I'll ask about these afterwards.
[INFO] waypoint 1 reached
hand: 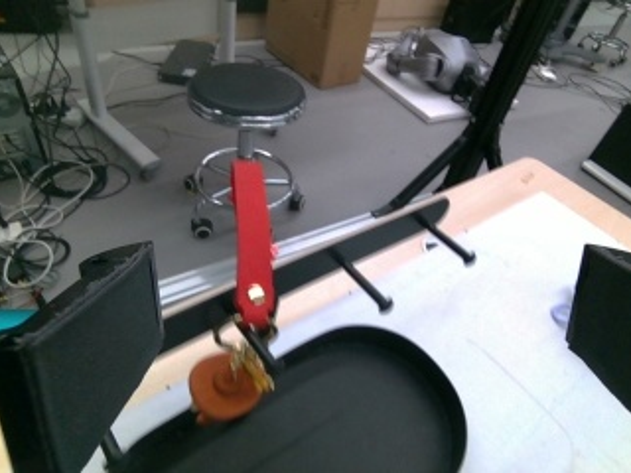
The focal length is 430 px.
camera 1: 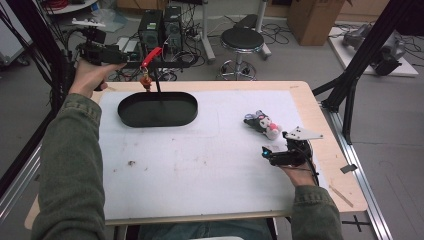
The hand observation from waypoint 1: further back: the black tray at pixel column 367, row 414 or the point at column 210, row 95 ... The point at column 210, row 95.
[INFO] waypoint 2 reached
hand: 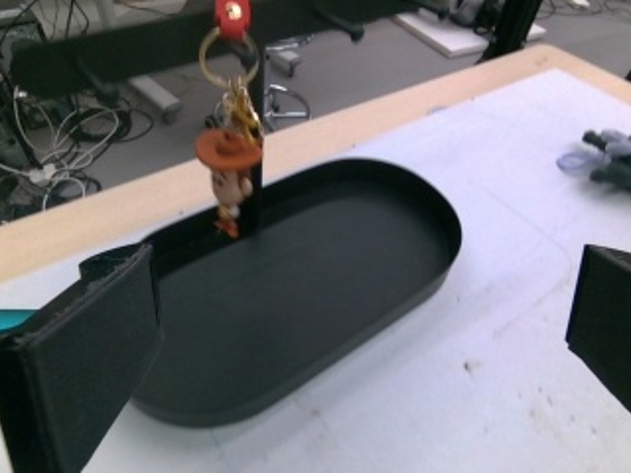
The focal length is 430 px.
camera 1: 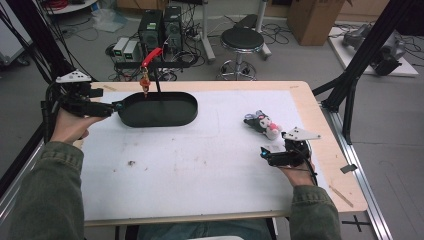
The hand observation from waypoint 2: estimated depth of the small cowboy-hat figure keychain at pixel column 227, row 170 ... 0.25 m.
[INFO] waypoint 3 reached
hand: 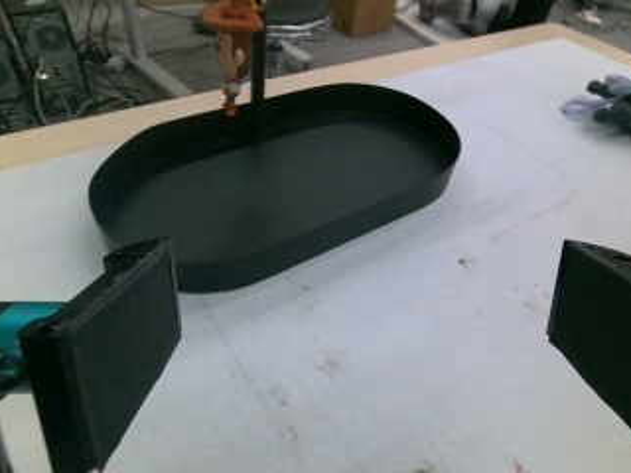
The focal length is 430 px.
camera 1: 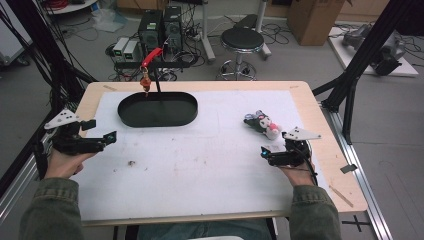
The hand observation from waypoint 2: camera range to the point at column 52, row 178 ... 1.27 m.
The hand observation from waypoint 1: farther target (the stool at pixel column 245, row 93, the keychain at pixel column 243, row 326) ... The stool.
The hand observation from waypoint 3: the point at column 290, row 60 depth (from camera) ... 1.82 m.
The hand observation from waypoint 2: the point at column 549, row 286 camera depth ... 0.36 m.
